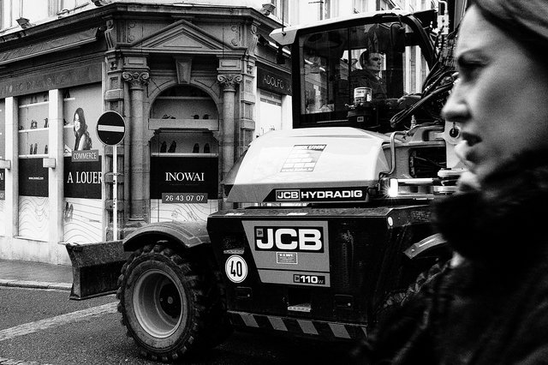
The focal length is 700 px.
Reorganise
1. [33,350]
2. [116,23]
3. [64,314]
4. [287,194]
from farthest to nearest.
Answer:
[116,23], [64,314], [33,350], [287,194]

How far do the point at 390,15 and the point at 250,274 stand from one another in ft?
7.81

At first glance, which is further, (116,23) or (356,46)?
(116,23)

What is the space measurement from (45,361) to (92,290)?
32.2 inches

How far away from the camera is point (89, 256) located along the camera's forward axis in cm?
672

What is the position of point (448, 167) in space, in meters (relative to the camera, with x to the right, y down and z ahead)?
(1.19, -0.10, 4.76)

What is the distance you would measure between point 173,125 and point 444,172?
32.3ft

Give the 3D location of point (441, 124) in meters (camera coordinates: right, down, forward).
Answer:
(1.22, -0.42, 5.08)

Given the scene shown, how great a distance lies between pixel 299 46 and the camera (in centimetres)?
621

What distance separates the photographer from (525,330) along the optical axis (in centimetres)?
85

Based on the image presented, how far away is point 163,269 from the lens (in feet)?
19.2

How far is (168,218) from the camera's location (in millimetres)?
14117

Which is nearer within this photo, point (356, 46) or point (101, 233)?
point (356, 46)

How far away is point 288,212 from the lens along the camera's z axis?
16.7 feet

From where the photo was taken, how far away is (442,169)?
4832mm

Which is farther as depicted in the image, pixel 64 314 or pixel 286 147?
pixel 64 314

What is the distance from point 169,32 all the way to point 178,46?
0.32m

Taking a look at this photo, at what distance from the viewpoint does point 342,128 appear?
5469 millimetres

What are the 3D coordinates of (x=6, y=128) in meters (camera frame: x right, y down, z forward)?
(-6.56, -1.33, 17.05)

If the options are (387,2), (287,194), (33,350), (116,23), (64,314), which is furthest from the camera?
(387,2)

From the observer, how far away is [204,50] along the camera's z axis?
13695 millimetres

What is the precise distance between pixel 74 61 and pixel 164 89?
96.5 inches

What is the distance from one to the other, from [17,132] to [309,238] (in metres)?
13.6
